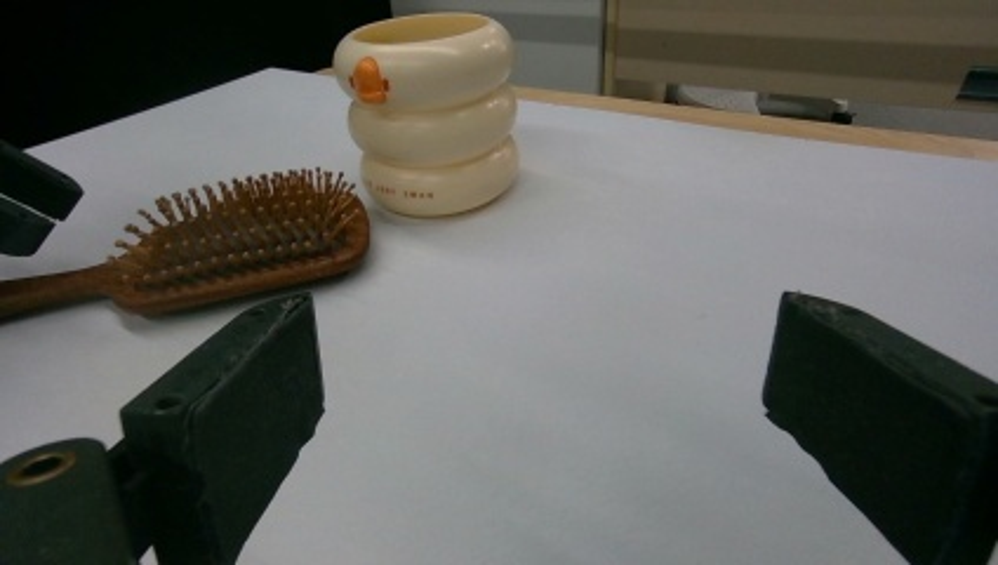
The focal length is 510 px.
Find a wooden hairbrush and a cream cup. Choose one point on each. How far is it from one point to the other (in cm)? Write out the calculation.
Wooden hairbrush: pixel (269, 231), depth ~ 26.2 cm
Cream cup: pixel (424, 62), depth ~ 25.8 cm
Gap across the image ~ 11.7 cm
Depth gap = 26.2 - 25.8 = 0.4 cm
Distance = sqrt(gap across the image**2 + depth gap**2) = sqrt(11.7**2 + 0.4**2) = 11.7 cm
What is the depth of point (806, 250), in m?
0.259
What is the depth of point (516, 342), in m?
0.223
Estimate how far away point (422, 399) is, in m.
0.202
